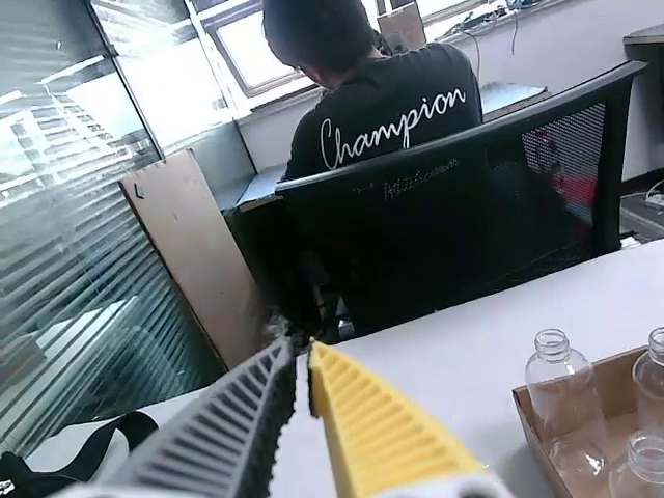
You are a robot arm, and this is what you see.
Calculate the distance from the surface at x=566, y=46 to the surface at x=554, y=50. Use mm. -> 56 millimetres
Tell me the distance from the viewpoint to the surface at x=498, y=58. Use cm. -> 208.6 centimetres
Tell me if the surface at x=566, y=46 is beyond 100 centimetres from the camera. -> yes
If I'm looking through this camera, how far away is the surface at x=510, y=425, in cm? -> 39.8 centimetres
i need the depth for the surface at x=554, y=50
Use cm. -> 208.3 centimetres
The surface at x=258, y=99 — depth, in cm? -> 217.9 centimetres
